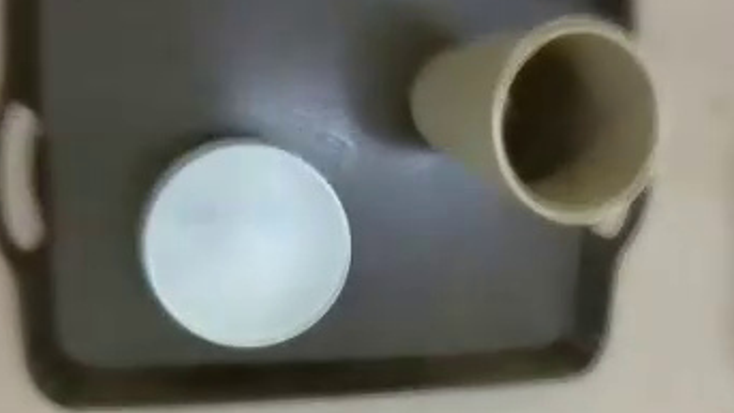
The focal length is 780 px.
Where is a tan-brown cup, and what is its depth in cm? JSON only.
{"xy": [544, 108], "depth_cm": 43.1}
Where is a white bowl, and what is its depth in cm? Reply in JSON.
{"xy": [245, 225], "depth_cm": 43.1}
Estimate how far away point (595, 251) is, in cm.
53.1
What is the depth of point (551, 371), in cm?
52.6
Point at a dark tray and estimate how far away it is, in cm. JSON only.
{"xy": [155, 41], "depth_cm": 43.9}
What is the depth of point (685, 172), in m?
0.538
